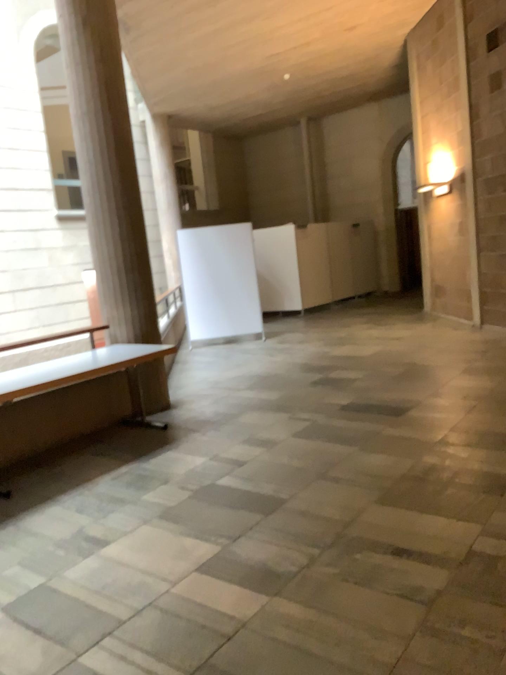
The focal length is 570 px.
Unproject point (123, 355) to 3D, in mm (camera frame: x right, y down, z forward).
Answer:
(-1074, 169, 4676)

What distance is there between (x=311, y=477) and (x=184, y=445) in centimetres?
124

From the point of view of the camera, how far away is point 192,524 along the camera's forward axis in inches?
123

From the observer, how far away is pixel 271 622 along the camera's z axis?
7.34 ft

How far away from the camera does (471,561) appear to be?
2.49 metres

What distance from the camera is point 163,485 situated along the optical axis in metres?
3.72

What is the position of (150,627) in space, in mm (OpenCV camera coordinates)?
(-417, 1173, 2279)

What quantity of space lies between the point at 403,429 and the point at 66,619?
9.02 ft

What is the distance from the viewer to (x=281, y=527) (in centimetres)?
298

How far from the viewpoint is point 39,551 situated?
3016 millimetres

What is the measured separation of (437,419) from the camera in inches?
175

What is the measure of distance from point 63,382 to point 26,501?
2.76 feet

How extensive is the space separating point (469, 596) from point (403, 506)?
825 mm

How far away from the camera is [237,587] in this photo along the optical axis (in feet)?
8.16

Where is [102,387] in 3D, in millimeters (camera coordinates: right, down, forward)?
(-1296, 446, 4859)

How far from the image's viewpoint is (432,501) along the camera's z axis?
3.10 meters

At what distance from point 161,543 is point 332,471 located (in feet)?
4.01

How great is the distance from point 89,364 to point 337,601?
9.38ft
